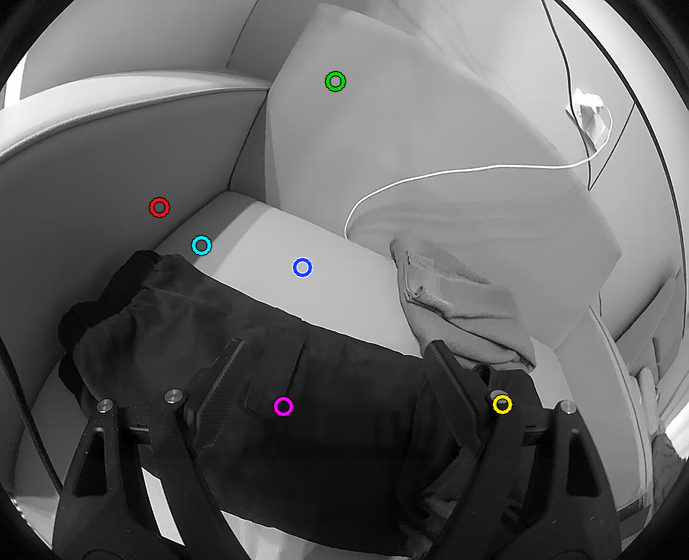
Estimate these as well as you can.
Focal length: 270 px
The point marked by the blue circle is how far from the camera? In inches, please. Around 13.9 in
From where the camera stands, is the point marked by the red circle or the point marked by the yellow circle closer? The point marked by the yellow circle
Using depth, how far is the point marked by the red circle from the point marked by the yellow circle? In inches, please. Around 13.0 in
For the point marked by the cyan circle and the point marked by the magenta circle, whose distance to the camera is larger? The point marked by the cyan circle
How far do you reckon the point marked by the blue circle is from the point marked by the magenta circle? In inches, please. Around 8.0 in
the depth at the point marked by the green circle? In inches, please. Around 13.2 in
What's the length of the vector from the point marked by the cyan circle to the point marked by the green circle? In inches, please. Around 12.5 in
